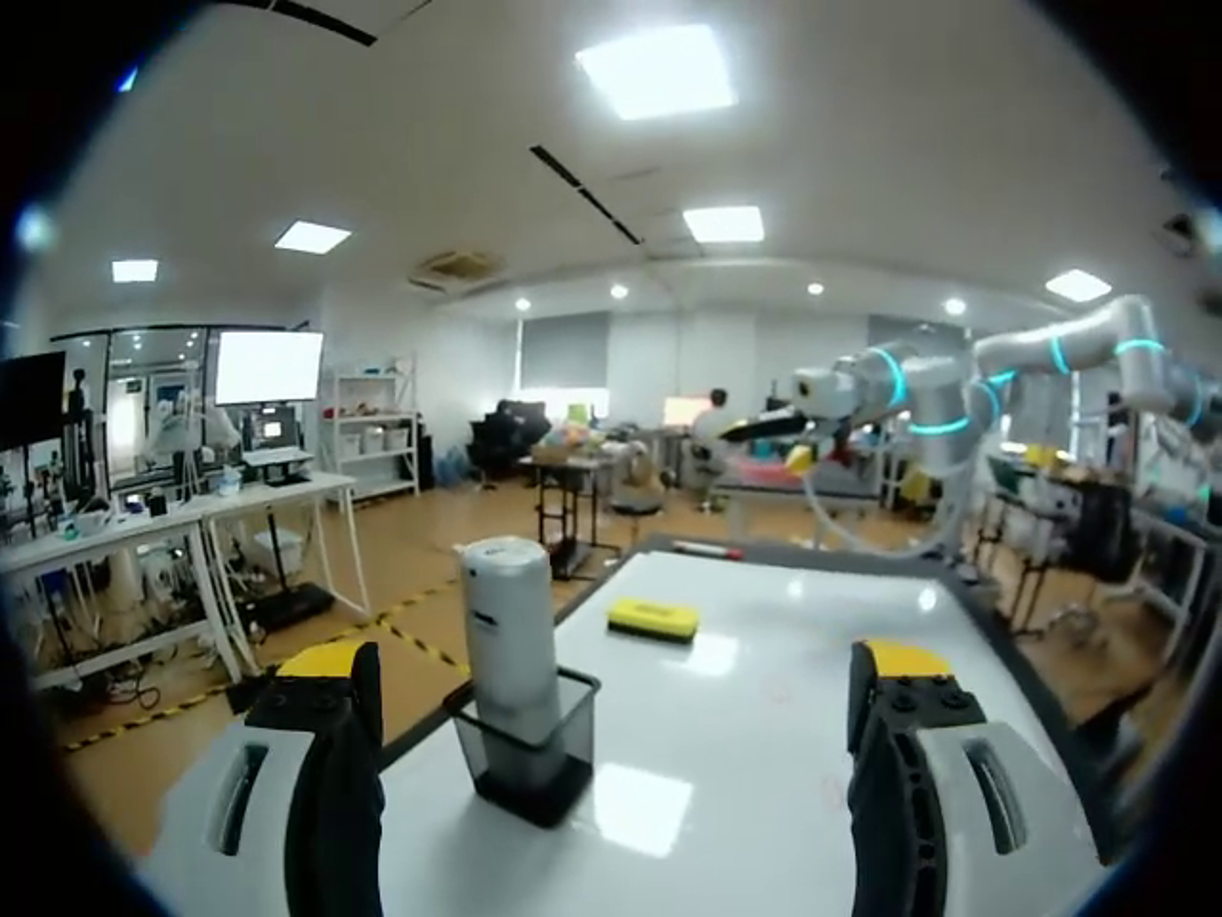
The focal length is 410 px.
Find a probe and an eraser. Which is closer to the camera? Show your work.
Probe: at (508, 631), depth ≈ 19.2 cm
Eraser: at (655, 618), depth ≈ 47.1 cm
Depths: 19.2 < 47.1
Answer: probe
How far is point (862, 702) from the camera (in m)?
0.071
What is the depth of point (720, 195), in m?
2.376
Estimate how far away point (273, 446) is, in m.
1.515
